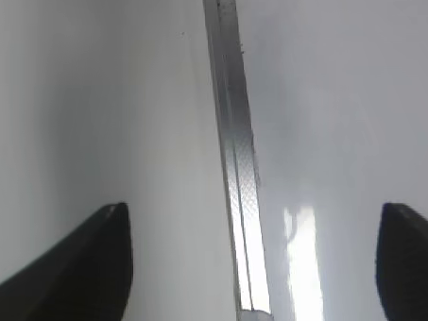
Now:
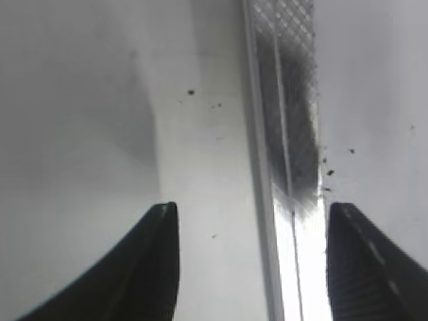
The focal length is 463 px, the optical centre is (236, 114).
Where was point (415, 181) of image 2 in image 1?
[290, 6]
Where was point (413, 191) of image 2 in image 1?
[289, 12]
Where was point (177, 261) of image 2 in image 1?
on the gripper
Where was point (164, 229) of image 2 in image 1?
on the gripper
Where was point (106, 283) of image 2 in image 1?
on the gripper
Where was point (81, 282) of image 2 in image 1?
on the gripper
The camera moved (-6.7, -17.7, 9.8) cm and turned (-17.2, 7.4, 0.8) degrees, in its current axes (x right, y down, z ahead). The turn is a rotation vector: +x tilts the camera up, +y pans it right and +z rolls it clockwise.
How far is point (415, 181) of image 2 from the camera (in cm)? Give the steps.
In image 1: (290, 6)
Lens distortion: small
Without the rotation = (290, 6) rotated by (17.2, -7.4, -0.8) degrees = (230, -156)
Disparity in y = -156 - 181 = -337 px
Pixels from centre = -156 - 114 = -270 px
Depth = (focal length · move down - pixels from centre · move ahead) / disparity = (463 · (-17.7) - (-270) · 9.8) / (-337) = (-8195.1 - (-2646)) / (-337) = -5549.1 / (-337) = 16.5 cm
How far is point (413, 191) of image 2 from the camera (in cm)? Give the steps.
In image 1: (289, 12)
Lens distortion: small
Without the rotation = (289, 12) rotated by (17.2, -7.4, -0.8) degrees = (229, -149)
Disparity in y = -149 - 191 = -340 px
Pixels from centre = -149 - 114 = -263 px
Depth = (focal length · move down - pixels from centre · move ahead) / disparity = (463 · (-17.7) - (-263) · 9.8) / (-340) = (-8195.1 - (-2577.4)) / (-340) = -5617.7 / (-340) = 16.5 cm
